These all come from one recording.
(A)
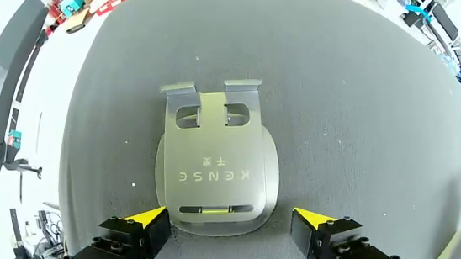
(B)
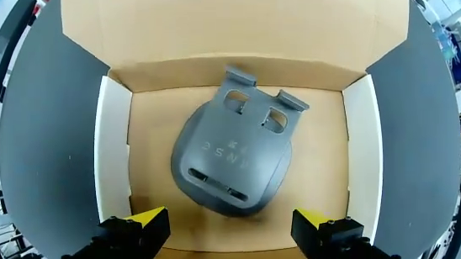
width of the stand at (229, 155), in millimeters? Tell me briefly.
The estimated width of the stand at (229, 155) is 79 millimetres.
